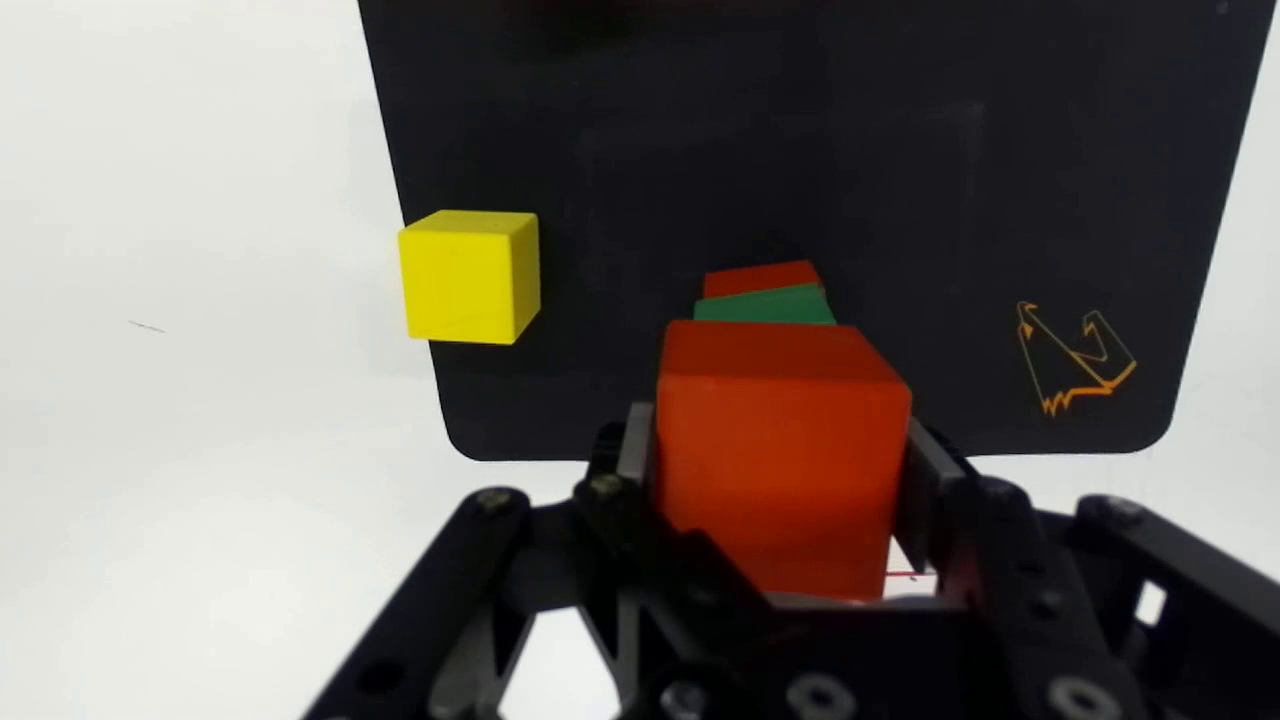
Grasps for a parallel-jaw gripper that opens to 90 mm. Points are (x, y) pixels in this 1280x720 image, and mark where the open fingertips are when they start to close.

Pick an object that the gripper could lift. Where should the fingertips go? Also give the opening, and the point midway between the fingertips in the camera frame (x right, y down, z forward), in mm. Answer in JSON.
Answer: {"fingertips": [[453, 349], [514, 180]], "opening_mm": 89, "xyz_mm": [-72, -43, 335]}

